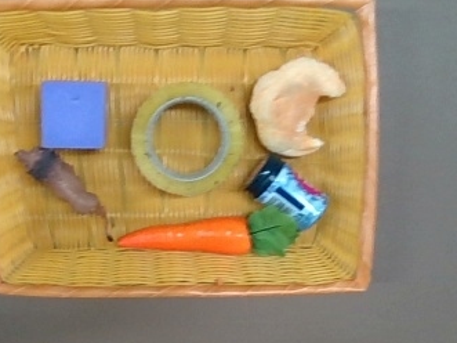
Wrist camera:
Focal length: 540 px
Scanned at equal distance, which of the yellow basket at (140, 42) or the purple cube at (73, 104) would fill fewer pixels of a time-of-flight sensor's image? the purple cube
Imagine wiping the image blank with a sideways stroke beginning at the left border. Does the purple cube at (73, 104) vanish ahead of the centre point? yes
